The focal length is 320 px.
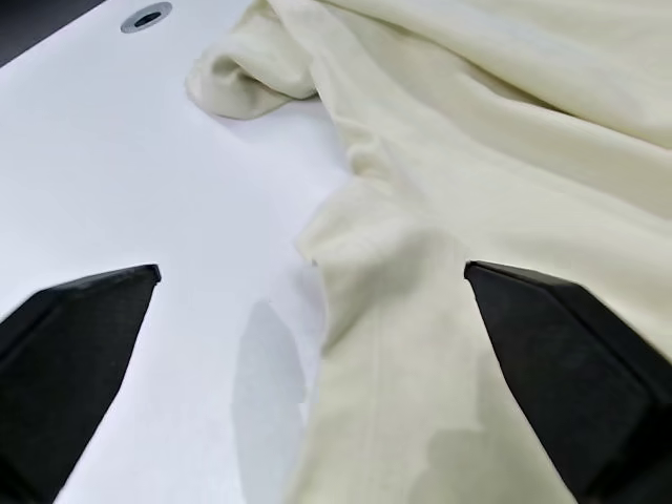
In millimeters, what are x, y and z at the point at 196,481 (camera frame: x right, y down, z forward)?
(-51, 79, 117)

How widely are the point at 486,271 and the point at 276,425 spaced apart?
94 millimetres

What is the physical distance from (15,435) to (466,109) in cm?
23.1

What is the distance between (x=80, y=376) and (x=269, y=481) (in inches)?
2.98

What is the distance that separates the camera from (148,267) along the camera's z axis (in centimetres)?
9.6

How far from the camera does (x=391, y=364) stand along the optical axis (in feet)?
0.41

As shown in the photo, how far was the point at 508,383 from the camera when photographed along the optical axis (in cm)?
7.9

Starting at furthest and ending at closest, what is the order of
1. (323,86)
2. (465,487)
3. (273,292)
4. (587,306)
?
(323,86), (273,292), (465,487), (587,306)

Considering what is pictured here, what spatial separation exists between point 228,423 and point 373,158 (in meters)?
0.15

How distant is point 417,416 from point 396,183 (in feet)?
0.37

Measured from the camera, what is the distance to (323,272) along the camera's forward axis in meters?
0.13

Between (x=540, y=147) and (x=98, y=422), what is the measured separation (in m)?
0.21

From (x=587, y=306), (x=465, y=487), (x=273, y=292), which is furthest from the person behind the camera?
(x=273, y=292)

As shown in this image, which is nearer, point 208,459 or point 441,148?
point 208,459

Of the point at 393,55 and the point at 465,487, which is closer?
the point at 465,487

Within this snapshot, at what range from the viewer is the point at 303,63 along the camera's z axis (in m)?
0.23

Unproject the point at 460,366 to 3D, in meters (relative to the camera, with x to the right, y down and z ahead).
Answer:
(0.047, 0.038, 0.119)

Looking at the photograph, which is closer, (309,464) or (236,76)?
(309,464)

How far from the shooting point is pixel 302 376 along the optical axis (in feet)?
0.42

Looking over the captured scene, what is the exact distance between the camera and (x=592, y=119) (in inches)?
6.82

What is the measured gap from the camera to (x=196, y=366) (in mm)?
144

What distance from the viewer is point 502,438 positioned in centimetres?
10.6

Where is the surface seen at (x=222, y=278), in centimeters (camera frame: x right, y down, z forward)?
(-6.0, 0.7, 16.9)
